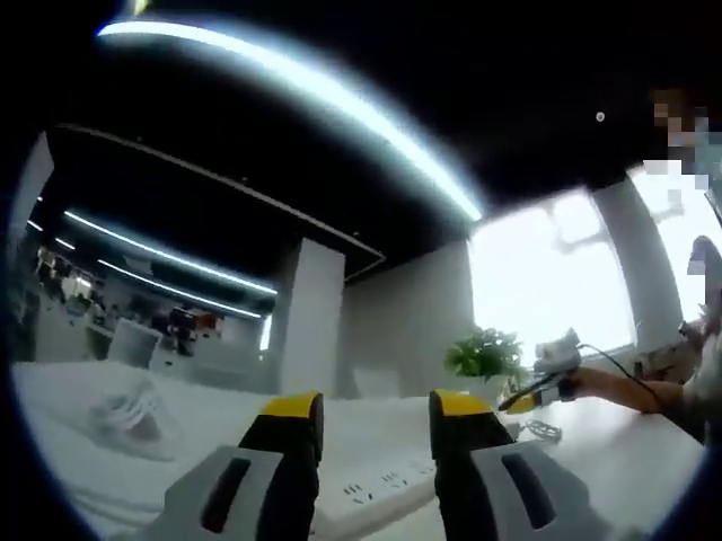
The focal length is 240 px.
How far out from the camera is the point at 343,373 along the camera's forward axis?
3336 millimetres

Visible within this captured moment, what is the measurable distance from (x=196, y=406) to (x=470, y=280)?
2.63 metres

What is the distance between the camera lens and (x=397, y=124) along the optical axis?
1.77 m

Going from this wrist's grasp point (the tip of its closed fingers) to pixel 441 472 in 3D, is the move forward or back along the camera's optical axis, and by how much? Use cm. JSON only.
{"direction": "back", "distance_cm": 6.7}

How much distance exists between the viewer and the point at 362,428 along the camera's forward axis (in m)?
0.43

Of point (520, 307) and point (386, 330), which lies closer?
point (520, 307)

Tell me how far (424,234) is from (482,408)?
10.195 ft

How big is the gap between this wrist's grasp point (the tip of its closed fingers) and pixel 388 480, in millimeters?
142

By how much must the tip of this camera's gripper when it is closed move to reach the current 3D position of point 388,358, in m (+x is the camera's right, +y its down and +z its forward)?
(0.225, 0.936, 2.813)

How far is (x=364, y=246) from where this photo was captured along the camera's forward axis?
321.6 cm

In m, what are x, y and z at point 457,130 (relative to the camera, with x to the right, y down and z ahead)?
(0.781, -1.372, 1.745)

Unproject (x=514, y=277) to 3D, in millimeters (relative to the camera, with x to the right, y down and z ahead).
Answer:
(1485, -39, 2152)

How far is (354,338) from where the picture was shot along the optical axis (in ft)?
11.38

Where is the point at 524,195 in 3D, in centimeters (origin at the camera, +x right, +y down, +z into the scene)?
(175.5, -98.9, 220.7)

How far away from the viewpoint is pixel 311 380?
251.3 cm

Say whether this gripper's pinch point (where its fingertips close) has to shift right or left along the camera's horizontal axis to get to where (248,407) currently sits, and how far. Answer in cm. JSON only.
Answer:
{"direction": "left", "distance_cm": 28.1}

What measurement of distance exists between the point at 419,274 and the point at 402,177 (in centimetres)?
128.1

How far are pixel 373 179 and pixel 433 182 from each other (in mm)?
636

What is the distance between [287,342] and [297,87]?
2.55 meters

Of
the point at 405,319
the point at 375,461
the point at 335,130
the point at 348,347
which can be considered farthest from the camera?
the point at 348,347

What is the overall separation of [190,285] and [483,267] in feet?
15.51

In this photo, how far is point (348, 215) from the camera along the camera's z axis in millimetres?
2845

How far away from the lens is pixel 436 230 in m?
2.94

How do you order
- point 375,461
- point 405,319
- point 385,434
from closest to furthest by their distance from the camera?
1. point 375,461
2. point 385,434
3. point 405,319

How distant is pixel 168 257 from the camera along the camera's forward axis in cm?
317.8

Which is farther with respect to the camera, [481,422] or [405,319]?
[405,319]

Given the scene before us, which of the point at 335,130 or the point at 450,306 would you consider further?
the point at 450,306
